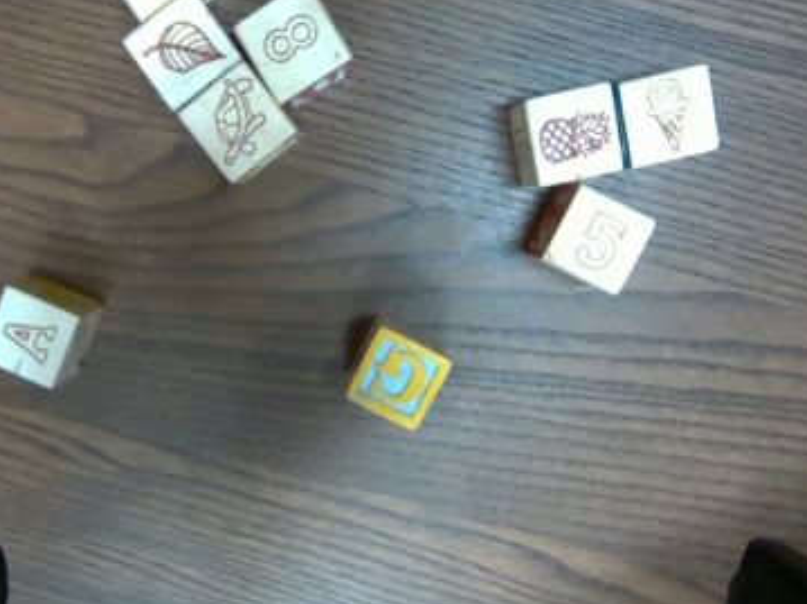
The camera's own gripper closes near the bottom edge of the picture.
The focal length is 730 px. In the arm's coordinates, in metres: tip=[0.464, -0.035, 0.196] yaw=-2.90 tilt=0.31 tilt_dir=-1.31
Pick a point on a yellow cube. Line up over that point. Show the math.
Yellow cube: pixel (403, 369)
Where the gripper would land: (339, 333)
Gap right in the picture ≈ 0.024 m
Gap up in the picture ≈ -0.008 m
Picture right, in the arm's axes = (cos(yaw), sin(yaw)) = (cos(-2.90), sin(-2.90)) = (-0.971, -0.239)
Picture up, in the arm's axes = (-sin(yaw), cos(yaw)) = (0.239, -0.971)
Move = gap right · picture right + gap up · picture up = 0.024 · (-0.971, -0.239) + (-0.008) · (0.239, -0.971) = (-0.025, 0.002) m
New position = tip + move = (0.464, -0.035) + (-0.025, 0.002) = (0.439, -0.033) m
Length of the move = √((-0.025)² + 0.002²) = 0.025 m
Lined up already (within 0.02 m)? 0.025 ≥ 0.02, so no
